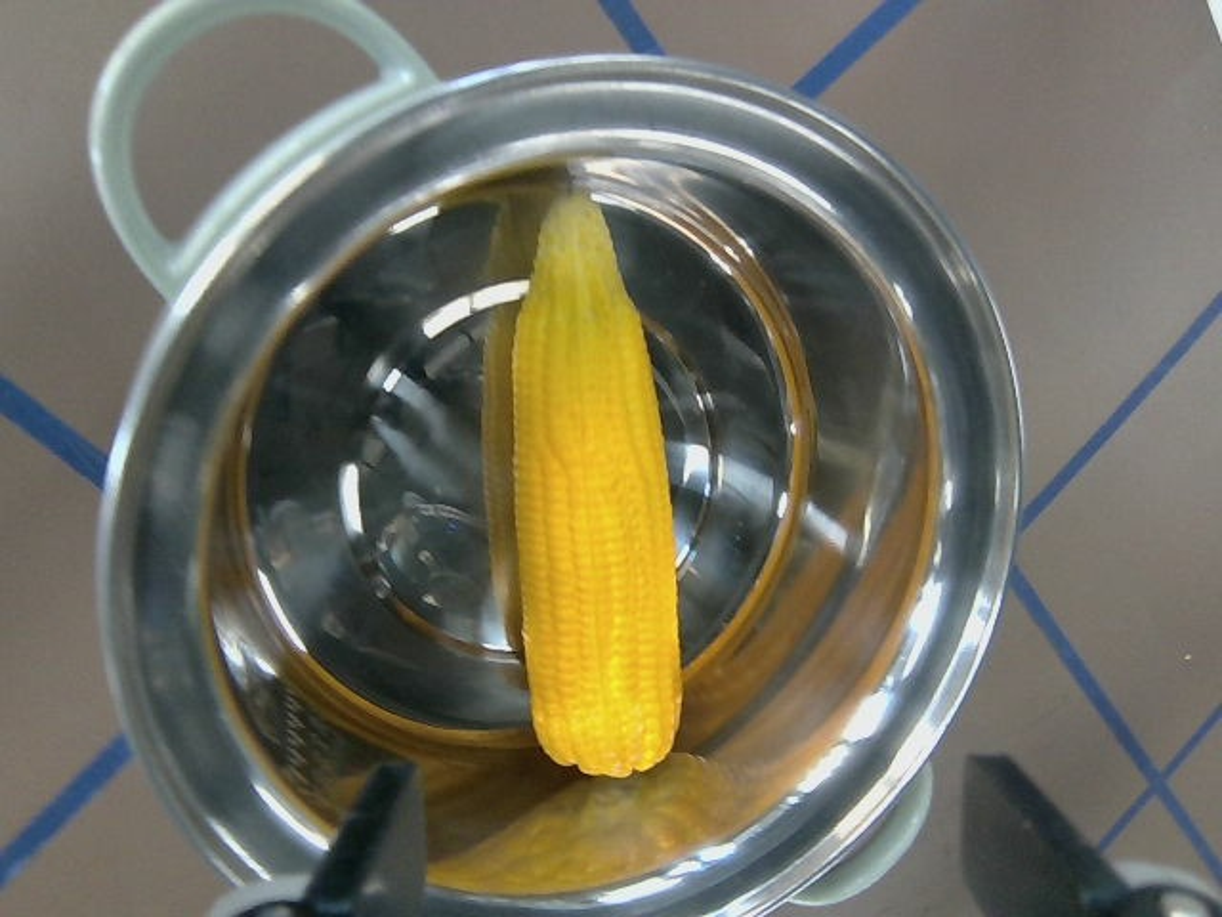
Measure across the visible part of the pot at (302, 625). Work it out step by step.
Real span ≈ 22.5 cm
Opposite edges: (113, 457), (1018, 457)
Span in the image = 1018 - 113 = 905 px
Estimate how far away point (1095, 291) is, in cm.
41.9
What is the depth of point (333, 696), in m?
0.272
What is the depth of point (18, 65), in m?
0.251
